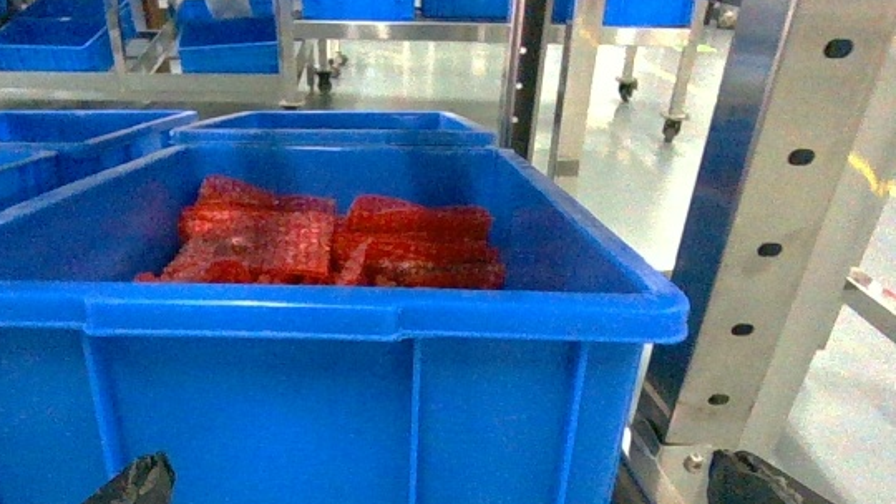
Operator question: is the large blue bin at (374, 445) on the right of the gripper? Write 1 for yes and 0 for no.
0
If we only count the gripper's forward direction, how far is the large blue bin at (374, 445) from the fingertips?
0.144 meters
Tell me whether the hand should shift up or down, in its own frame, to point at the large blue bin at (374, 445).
down
